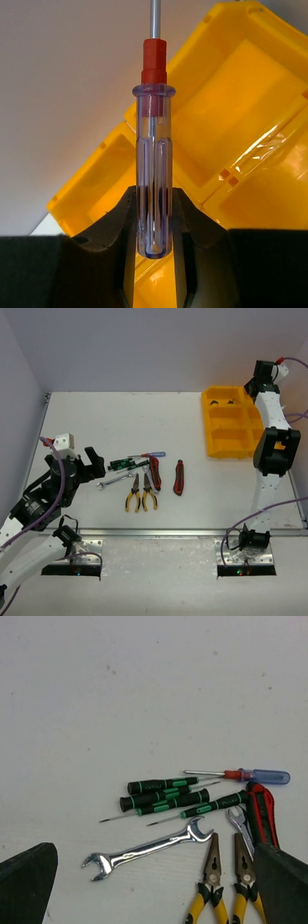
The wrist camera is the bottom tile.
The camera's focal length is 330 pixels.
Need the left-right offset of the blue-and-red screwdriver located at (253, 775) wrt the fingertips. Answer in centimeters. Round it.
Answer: Right 13 centimeters
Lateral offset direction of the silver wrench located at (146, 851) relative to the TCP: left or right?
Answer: Left
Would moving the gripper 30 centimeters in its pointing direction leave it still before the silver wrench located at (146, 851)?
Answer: Nope
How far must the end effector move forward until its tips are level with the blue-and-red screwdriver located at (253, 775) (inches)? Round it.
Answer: 10 inches
